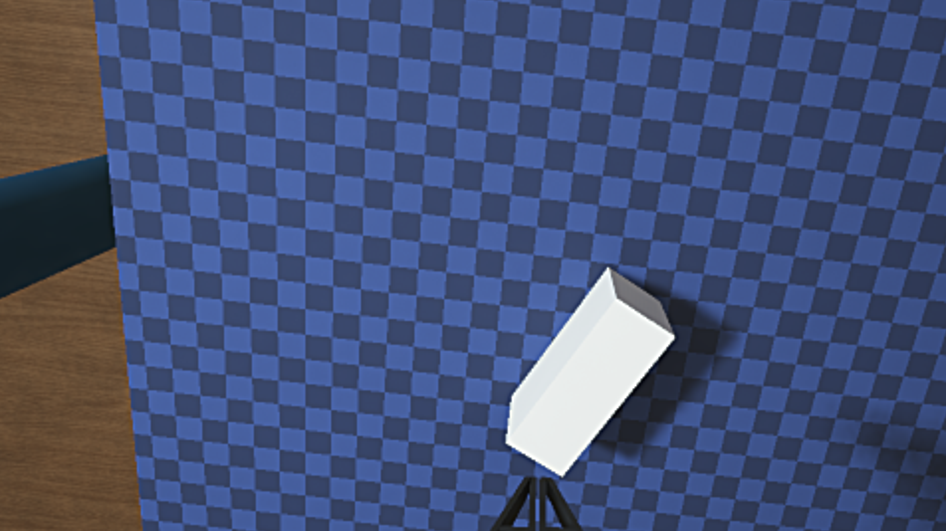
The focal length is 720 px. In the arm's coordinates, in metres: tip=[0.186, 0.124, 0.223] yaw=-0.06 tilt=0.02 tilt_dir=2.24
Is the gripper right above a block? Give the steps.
Block: at (588, 371)
Going straight down, the gripper lands at: (545, 294)
Error right in the picture ≈ 0.018 m
Error up in the picture ≈ -0.018 m
Picture right, in the arm's axes = (cos(yaw), sin(yaw)) = (cos(-0.06), sin(-0.06)) = (0.998, -0.060)
Picture up, in the arm's axes = (-sin(yaw), cos(yaw)) = (0.060, 0.998)
Move = error right · picture right + error up · picture up = 0.018 · (0.998, -0.060) + (-0.018) · (0.060, 0.998) = (0.017, -0.019) m
Target = tip + move = (0.186, 0.124) + (0.017, -0.019) = (0.203, 0.105) m
Distance to move = √(0.017² + (-0.019)²) = 0.025 m
Lined up (within 0.02 m)? 0.025 ≥ 0.02, so no
